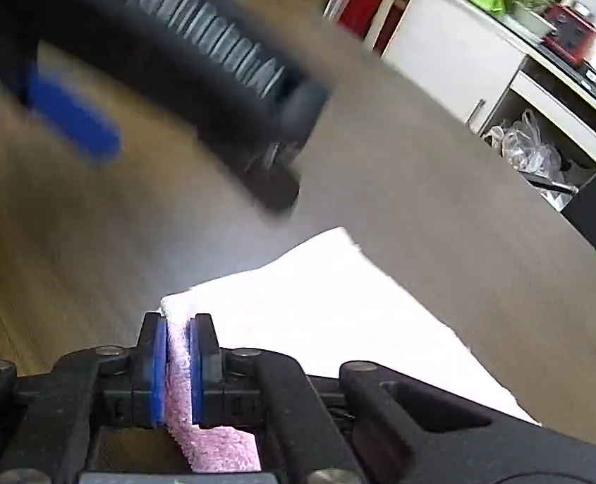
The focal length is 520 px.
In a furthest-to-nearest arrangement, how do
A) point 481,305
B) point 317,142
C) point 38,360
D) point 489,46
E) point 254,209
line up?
point 489,46
point 317,142
point 481,305
point 254,209
point 38,360

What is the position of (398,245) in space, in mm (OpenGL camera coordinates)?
(66, -3, -341)

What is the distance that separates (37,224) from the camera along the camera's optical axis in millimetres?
216

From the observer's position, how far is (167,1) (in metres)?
0.097

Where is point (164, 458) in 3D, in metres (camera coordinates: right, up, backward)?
(-0.044, -0.077, -0.170)

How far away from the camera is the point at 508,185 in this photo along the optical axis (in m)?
0.529

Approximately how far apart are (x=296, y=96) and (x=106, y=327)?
0.127 meters

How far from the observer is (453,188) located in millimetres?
451

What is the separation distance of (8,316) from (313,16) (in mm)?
606

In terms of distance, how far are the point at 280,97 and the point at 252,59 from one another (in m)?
0.012

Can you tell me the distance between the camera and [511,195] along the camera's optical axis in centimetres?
51.3

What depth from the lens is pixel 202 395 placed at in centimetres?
9.4

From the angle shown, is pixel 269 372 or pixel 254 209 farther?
pixel 254 209

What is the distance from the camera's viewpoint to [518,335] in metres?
0.335

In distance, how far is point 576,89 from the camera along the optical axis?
1.322 metres

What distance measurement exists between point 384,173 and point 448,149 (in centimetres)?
14.3

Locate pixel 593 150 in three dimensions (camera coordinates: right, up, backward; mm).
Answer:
(878, 240, -1346)

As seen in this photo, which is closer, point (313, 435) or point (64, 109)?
point (313, 435)

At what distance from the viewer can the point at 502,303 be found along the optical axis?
0.353m

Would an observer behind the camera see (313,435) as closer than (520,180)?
Yes

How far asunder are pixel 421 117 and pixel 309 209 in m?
0.281

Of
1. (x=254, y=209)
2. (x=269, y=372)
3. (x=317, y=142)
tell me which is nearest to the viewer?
(x=269, y=372)
